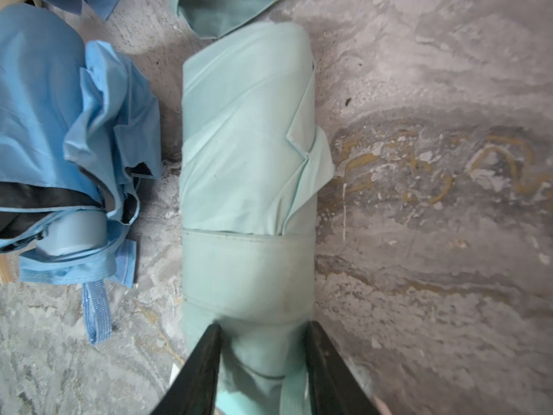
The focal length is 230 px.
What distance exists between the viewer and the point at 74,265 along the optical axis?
0.136 meters

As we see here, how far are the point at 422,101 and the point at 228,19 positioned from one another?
123mm

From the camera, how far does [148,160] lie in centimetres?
13.0

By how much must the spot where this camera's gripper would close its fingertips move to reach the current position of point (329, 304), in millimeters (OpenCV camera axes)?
(30, -5, 22)

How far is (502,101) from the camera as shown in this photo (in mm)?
98

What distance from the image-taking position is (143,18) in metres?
0.173

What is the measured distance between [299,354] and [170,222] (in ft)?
0.365

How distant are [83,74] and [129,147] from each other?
0.130 feet

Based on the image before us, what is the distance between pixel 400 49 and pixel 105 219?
0.628ft

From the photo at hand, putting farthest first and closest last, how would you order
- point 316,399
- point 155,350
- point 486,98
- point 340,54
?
1. point 155,350
2. point 340,54
3. point 486,98
4. point 316,399

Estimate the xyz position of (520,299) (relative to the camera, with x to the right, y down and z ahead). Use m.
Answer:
(0.094, 0.033, 0.094)

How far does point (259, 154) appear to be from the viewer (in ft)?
0.286

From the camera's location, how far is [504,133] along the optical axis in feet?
0.320

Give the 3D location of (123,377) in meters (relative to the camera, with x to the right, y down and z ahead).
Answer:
(-0.110, 0.114, 0.164)

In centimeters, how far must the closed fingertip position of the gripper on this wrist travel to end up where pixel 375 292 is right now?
5.3

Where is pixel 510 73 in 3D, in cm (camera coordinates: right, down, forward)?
(9.5, -5.1, 9.8)

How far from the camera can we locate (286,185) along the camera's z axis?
0.286 ft

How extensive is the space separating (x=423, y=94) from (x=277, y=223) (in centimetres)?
8.8

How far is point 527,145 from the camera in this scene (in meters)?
0.095

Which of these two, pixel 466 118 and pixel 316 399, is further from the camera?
pixel 466 118

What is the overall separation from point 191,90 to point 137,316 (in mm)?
147

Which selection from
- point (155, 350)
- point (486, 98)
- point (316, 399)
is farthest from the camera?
point (155, 350)

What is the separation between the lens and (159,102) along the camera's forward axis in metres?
0.163

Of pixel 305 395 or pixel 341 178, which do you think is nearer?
pixel 305 395

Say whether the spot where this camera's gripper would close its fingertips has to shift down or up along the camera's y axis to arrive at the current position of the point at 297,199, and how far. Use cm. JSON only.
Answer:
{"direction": "up", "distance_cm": 5.2}

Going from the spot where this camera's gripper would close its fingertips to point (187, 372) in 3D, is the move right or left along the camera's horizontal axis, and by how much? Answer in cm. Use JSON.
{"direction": "left", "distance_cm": 2.4}

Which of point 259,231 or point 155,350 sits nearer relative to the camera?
point 259,231
